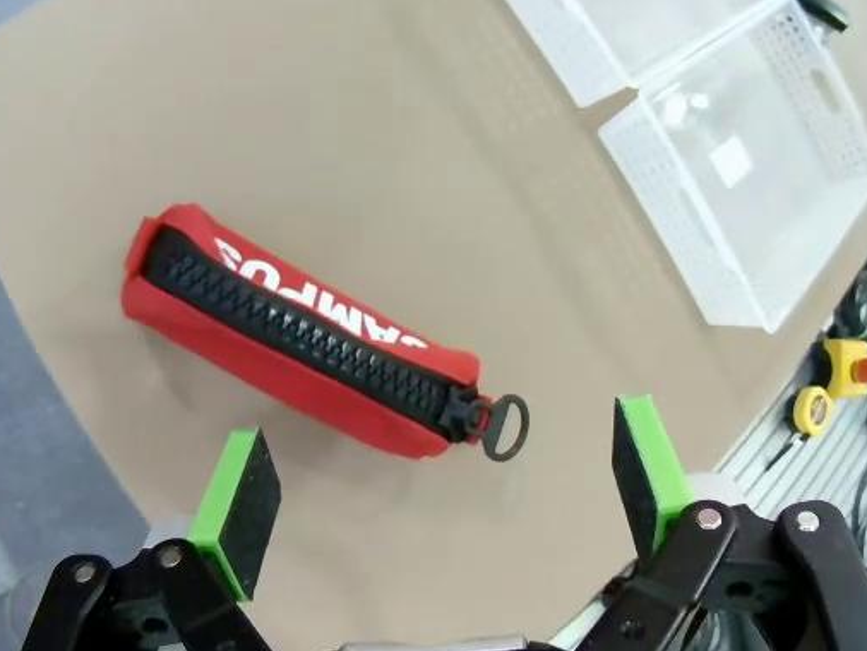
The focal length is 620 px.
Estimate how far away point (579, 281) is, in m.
0.455
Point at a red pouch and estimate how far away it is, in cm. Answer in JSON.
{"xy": [215, 293], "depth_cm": 27.6}
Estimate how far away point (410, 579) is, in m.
0.383
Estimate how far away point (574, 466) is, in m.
0.430
